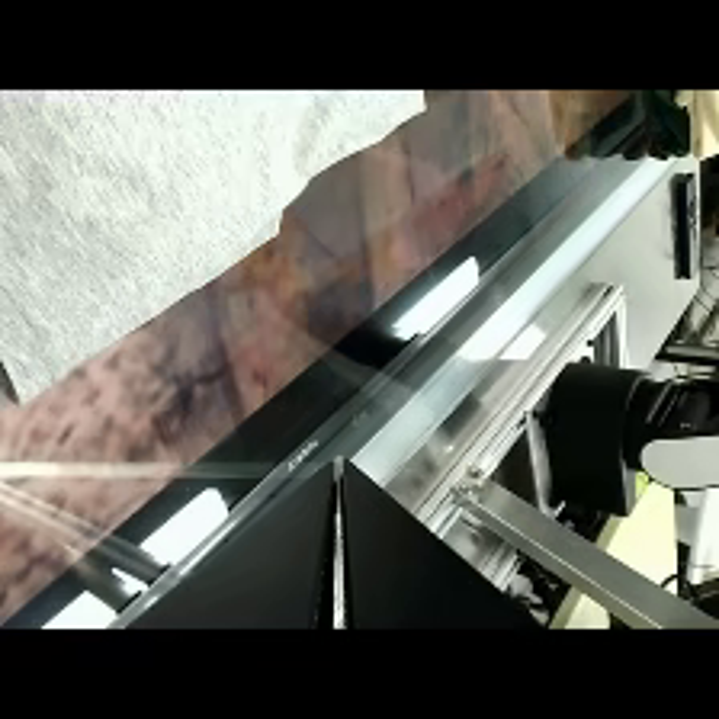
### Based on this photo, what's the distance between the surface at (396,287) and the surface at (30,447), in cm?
29.0cm

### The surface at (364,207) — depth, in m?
0.502m

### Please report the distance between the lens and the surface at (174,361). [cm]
40.0cm

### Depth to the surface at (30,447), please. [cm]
34.4cm

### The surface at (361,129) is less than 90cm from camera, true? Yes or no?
yes

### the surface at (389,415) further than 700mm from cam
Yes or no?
no

